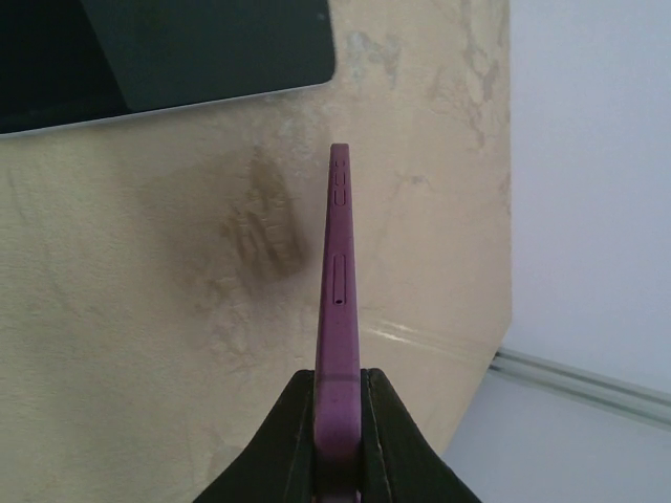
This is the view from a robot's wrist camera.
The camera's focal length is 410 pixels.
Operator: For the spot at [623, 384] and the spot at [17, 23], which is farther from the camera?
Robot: spot at [623, 384]
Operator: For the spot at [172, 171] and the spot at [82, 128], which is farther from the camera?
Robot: spot at [172, 171]
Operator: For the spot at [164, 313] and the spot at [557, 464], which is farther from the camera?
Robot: spot at [557, 464]
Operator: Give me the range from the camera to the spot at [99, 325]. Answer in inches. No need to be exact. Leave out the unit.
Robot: 5
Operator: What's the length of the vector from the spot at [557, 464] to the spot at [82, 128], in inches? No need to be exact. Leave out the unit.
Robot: 21
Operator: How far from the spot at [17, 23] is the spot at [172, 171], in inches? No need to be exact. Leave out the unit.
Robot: 2
